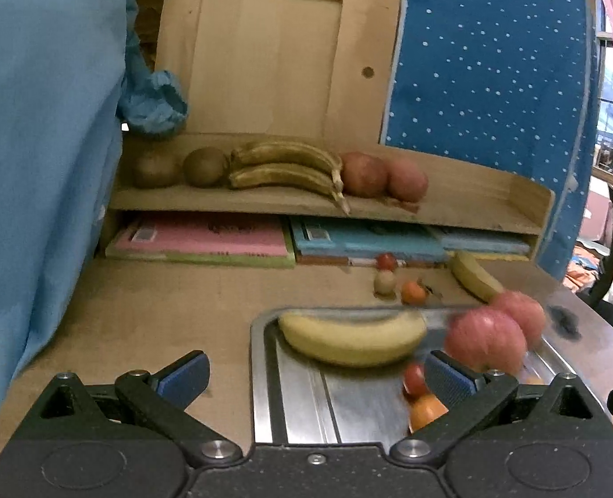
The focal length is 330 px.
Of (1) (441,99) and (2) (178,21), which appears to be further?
(1) (441,99)

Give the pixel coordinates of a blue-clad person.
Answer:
[33,145]

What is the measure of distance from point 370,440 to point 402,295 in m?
0.182

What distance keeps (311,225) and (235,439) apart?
318 mm

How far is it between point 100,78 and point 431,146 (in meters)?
0.501

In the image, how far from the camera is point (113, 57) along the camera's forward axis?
0.957 ft

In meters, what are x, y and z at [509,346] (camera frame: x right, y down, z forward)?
(0.146, 0.068, 0.201)

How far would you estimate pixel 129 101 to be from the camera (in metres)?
0.353

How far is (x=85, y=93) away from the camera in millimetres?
232

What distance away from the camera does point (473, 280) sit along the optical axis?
1.217 ft

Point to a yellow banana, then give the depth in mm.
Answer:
(351,338), 241 mm

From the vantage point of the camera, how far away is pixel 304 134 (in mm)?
481

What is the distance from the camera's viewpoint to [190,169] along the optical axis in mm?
396

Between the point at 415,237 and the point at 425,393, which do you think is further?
the point at 415,237

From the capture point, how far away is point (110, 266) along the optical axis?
33.8 centimetres

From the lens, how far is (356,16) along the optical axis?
0.403m

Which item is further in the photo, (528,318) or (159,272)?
(159,272)

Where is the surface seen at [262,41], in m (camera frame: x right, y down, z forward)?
(-0.065, -0.301, 0.413)

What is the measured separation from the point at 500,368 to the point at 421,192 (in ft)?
1.000
